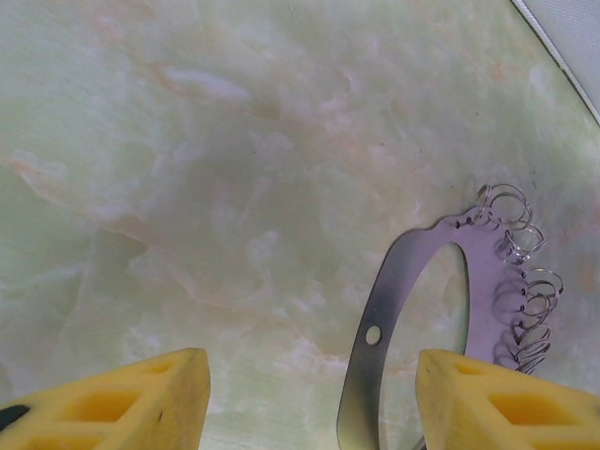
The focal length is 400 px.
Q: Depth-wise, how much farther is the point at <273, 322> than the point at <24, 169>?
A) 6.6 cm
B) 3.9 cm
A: B
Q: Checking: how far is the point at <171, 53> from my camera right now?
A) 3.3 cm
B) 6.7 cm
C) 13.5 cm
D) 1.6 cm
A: C
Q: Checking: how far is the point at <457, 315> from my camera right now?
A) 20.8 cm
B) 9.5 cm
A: A
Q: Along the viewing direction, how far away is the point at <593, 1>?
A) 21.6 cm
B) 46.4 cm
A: A
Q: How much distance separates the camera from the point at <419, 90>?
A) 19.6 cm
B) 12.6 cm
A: A
